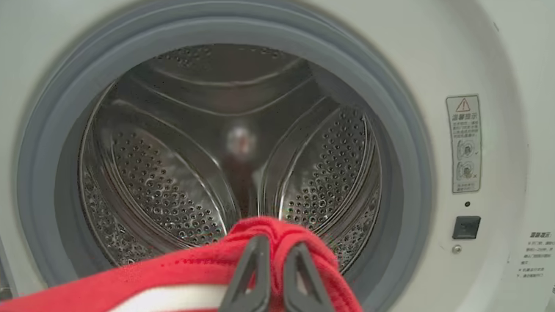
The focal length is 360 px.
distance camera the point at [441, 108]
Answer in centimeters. 25.1 cm
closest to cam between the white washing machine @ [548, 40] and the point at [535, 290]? The white washing machine @ [548, 40]
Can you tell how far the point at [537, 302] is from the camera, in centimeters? 29.3 cm
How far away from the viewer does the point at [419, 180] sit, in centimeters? 26.2 cm
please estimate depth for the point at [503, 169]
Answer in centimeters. 26.4 cm
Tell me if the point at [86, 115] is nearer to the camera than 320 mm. Yes
